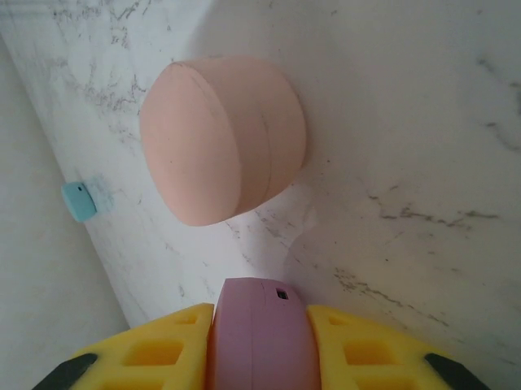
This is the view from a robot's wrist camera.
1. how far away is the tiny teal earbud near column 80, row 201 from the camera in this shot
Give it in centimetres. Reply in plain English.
The camera is separated from the tiny teal earbud near column 80, row 201 by 40.0 centimetres.
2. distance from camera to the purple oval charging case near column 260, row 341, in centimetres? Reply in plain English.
The camera sees the purple oval charging case near column 260, row 341 at a depth of 7.3 centimetres.
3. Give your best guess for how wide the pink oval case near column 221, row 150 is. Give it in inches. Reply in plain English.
A grasp on the pink oval case near column 221, row 150 requires a jaw opening of about 1.4 inches.
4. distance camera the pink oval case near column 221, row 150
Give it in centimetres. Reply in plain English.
The pink oval case near column 221, row 150 lies at roughly 6.7 centimetres from the camera.
